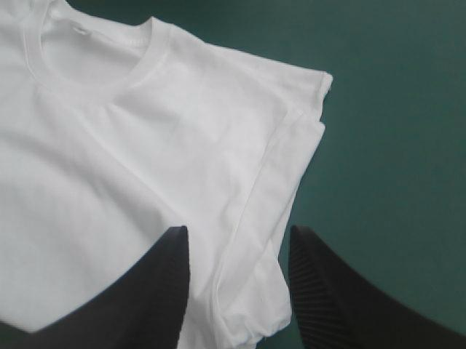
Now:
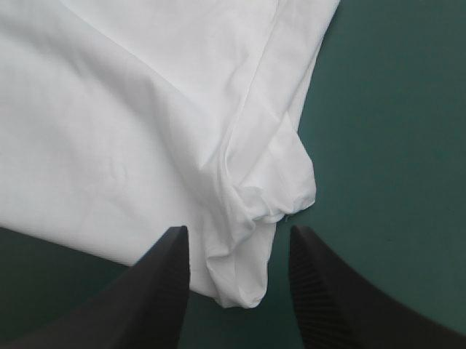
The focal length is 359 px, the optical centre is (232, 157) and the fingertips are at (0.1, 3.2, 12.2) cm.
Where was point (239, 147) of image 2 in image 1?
[229, 278]
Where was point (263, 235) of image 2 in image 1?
out of view
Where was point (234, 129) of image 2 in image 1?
[225, 261]
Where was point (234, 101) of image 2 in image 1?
[227, 231]
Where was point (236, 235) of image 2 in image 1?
out of view
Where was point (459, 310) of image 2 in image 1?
out of view
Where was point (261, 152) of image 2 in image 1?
[247, 276]
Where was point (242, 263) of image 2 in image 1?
out of view
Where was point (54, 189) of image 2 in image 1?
[70, 300]
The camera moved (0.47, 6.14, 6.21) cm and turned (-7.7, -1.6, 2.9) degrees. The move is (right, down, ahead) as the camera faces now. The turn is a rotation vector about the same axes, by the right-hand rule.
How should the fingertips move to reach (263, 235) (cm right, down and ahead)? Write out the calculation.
Match in image 1: out of view, so can't triangulate
Depth by eye ≈ 23.0 cm
Right of the camera = (x - centre x) × depth / focal length = (263 - 232) × 23.0 / 359 = 2.0 cm
Down from the camera = (y - centre y) × depth / focal length = (235 - 157) × 23.0 / 359 = 5.0 cm
From the fingertips = (right, down, depth) - fingertips = (2.0, 5.0, 23.0) - (0.1, 3.2, 12.2) = (1.9, 1.8, 10.8) cm
Between the fingers? no
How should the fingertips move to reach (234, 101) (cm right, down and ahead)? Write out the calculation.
Match in image 1: (227, 231)
Lens distortion: small
Without the rotation = (227, 231) rotated by (7.7, 1.6, -2.9) degrees = (240, 182)
Shift in y = 182 - 101 = 81 px
Pixels from centre = 182 - 157 = 25 px
Depth = (focal length × move down - pixels from centre × move ahead) / shift = (359 × 6.14 - 25 × 6.21) / 81 = (2204.26 - 155.25) / 81 = 2049.01 / 81 = 25.3 cm
Right of the camera = (x - centre x) × depth / focal length = (234 - 232) × 25.3 / 359 = 0.1 cm
Down from the camera = (y - centre y) × depth / focal length = (101 - 157) × 25.3 / 359 = -3.9 cm
From the fingertips = (right, down, depth) - fingertips = (0.1, -3.9, 25.3) - (0.1, 3.2, 12.2) = (0.0, -7.1, 13.1) cm
Between the fingers? no
